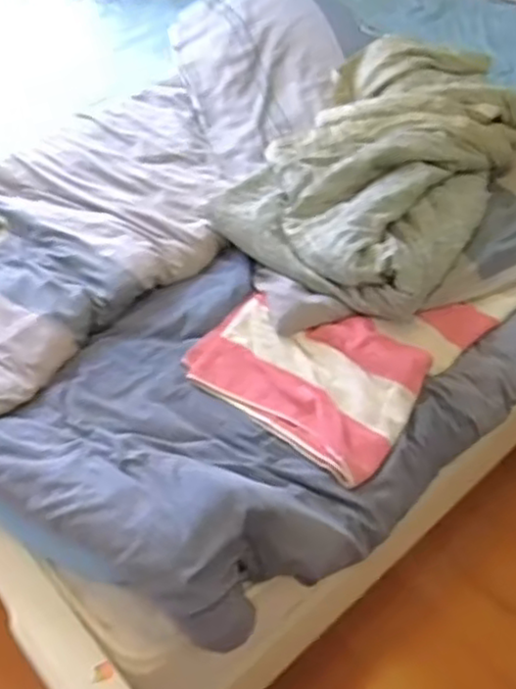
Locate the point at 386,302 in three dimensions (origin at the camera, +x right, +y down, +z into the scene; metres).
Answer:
(0.213, -0.070, 1.186)

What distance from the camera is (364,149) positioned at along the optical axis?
4.394 feet

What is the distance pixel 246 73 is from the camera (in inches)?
68.40

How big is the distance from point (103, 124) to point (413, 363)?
3.113 feet

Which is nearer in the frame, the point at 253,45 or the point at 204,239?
the point at 204,239

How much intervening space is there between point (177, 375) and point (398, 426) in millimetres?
365

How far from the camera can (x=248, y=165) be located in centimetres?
152.0

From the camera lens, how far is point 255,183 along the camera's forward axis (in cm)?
140.7

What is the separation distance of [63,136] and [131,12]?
0.899 m

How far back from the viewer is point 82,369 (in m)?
1.184

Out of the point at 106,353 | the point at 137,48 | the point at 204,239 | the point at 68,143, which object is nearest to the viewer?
the point at 106,353

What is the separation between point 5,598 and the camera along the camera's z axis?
0.951 metres

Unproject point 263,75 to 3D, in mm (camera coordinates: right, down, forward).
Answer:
(13, -649, 1726)

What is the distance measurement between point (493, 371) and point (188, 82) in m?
1.044

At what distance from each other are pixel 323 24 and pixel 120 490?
1.342 metres

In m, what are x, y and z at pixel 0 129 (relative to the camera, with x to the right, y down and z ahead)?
(-0.639, -0.532, 1.747)

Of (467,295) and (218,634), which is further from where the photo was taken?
(467,295)

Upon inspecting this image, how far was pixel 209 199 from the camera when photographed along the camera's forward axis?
138.2 cm

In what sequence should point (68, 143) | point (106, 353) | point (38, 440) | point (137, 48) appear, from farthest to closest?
point (137, 48)
point (68, 143)
point (106, 353)
point (38, 440)

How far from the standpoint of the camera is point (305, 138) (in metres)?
1.476

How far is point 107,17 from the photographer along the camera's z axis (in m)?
2.327

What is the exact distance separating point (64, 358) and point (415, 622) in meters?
0.905

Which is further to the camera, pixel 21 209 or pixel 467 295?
pixel 21 209
